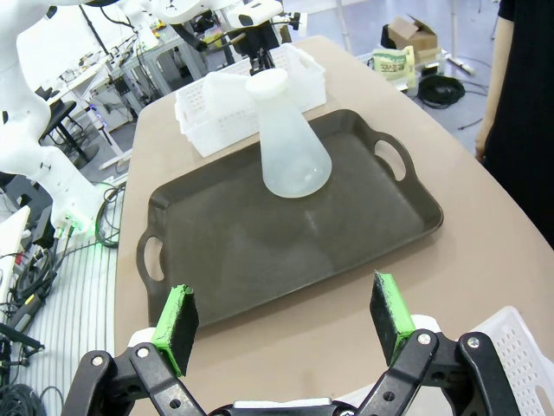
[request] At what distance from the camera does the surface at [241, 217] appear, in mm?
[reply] 463 mm
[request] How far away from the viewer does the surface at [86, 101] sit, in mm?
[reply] 2192 mm
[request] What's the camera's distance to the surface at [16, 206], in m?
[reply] 2.296 m
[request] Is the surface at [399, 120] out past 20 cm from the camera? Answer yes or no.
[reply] yes
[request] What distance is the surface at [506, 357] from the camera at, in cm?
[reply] 22.2 cm
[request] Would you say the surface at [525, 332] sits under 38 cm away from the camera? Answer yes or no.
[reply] yes
